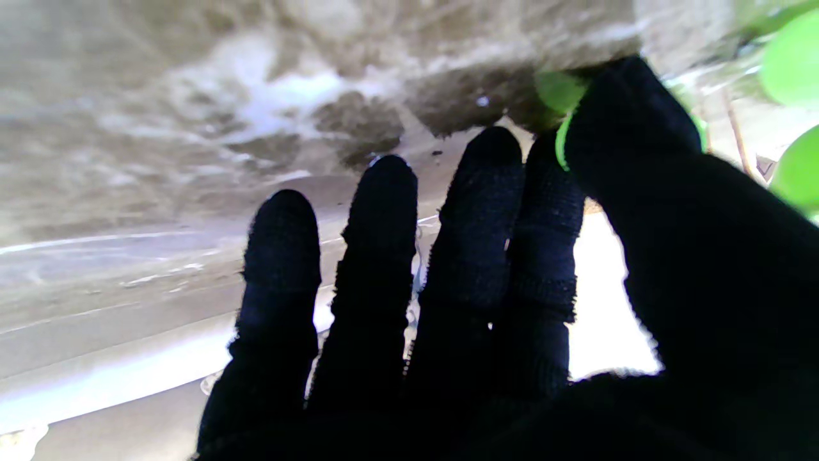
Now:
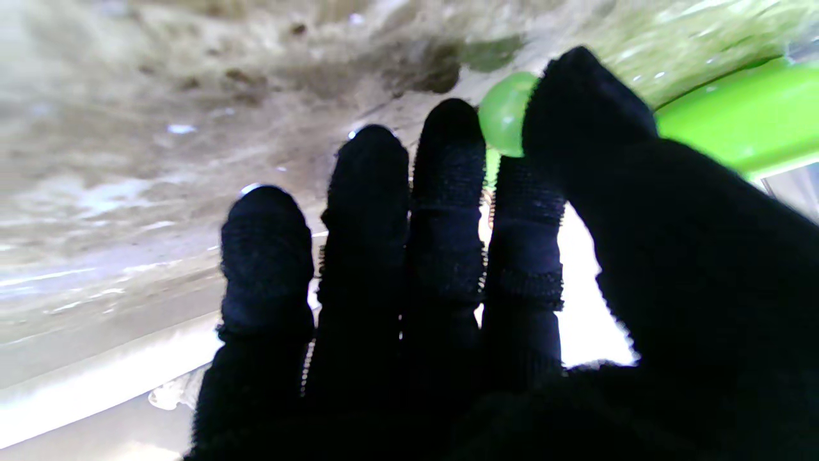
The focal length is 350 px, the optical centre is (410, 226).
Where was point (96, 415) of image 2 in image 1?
[149, 397]
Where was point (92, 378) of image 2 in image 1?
[148, 358]
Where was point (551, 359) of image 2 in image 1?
on the gripper
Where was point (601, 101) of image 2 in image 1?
on the gripper
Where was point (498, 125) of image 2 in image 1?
moved
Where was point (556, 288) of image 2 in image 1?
on the gripper
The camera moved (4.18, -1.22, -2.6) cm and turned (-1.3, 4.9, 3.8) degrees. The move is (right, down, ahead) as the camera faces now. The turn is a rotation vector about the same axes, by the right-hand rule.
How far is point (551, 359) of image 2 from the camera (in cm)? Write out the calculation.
In image 1: it moves with the camera, so can't triangulate
Estimated depth ~ 9.9 cm
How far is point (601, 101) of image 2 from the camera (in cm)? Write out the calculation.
In image 1: it moves with the camera, so can't triangulate
Estimated depth ~ 6.7 cm
